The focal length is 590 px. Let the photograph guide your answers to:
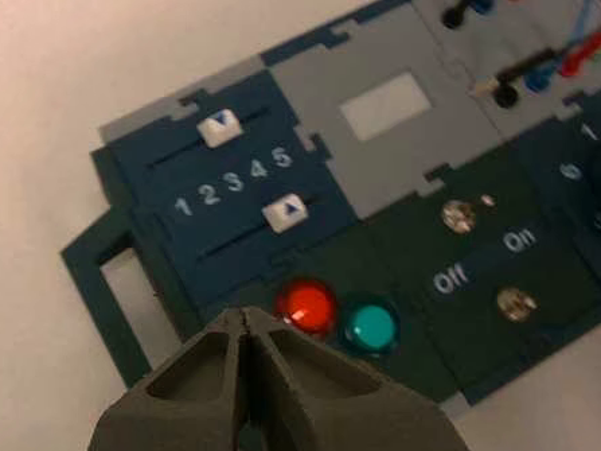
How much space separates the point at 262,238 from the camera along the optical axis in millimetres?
304

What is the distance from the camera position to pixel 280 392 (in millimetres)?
98

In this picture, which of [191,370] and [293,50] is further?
[293,50]

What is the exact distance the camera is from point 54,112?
38.0cm

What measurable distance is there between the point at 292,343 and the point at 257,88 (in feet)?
0.770

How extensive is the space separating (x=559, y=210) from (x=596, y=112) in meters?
0.068

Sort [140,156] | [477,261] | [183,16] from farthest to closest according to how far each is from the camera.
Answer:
[183,16] → [477,261] → [140,156]

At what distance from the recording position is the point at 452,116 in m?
0.347

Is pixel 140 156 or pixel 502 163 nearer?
pixel 140 156

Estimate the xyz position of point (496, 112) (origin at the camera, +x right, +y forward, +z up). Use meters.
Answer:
(0.109, 0.354, 0.064)

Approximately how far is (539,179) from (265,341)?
278mm

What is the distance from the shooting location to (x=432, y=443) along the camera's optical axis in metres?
0.077

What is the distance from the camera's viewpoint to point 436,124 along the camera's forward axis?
0.343 meters

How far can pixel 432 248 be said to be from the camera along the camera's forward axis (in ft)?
1.065

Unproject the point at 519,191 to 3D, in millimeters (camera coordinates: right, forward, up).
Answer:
(119, 345, 19)

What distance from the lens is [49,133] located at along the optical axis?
0.376m

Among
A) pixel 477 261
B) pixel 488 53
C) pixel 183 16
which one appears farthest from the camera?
pixel 183 16

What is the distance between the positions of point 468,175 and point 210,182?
143 millimetres

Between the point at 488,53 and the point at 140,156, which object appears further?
the point at 488,53

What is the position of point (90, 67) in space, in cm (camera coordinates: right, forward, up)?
(-14.8, 39.4, 11.1)

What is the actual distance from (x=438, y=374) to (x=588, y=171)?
5.81 inches

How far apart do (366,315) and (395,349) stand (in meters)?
0.025

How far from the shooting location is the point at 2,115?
371mm
